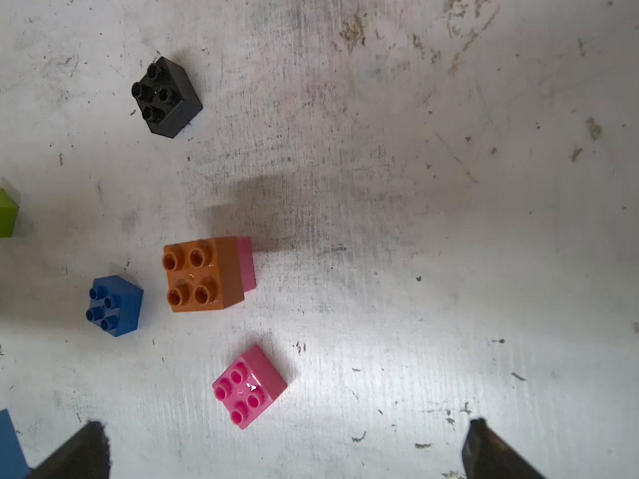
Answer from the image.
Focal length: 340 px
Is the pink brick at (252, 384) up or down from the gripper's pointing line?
Go down.
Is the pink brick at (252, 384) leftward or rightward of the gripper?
For the pink brick at (252, 384), it's left.
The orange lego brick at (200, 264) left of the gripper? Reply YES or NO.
YES.
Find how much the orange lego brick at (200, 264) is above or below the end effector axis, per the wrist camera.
0.4 inches up in the wrist view.
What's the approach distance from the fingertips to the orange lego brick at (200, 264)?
Around 3.1 inches forward.
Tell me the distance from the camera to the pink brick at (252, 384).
7.9 inches or so.
